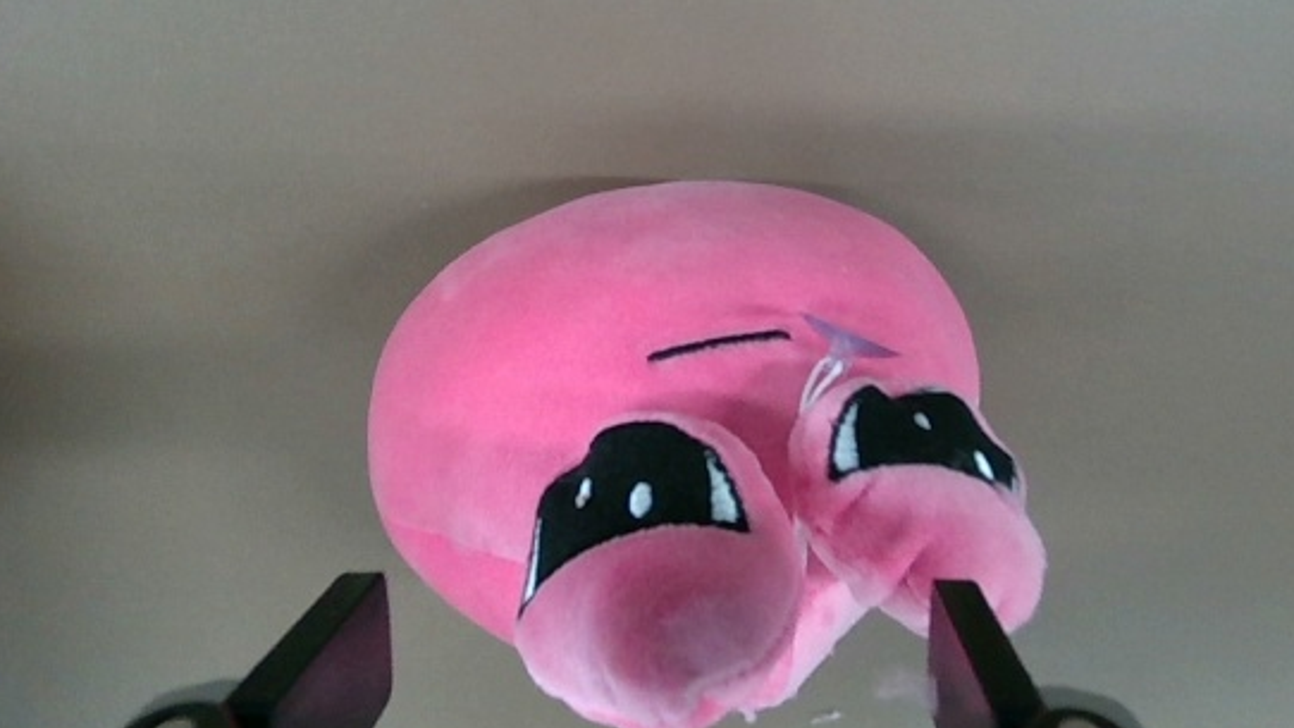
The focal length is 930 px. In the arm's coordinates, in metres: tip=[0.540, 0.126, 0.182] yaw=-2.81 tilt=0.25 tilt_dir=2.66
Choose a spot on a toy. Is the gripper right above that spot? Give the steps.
Toy: at (681, 435)
Going straight down, the gripper lands at: (670, 602)
Error right in the image ≈ 0.006 m
Error up in the image ≈ 0.020 m
Image right, in the arm's axes = (cos(yaw), sin(yaw)) = (cos(-2.81), sin(-2.81)) = (-0.946, -0.326)
Image up, in the arm's axes = (-sin(yaw), cos(yaw)) = (0.326, -0.946)
Move = error right × image right + error up × image up = 0.006 × (-0.946, -0.326) + 0.020 × (0.326, -0.946) = (0.001, -0.021) m
Goal = tip + move = (0.540, 0.126) + (0.001, -0.021) = (0.541, 0.105) m
Distance to move = √(0.001² + (-0.021)²) = 0.021 m
Lined up (within 0.02 m)? 0.021 ≥ 0.02, so no
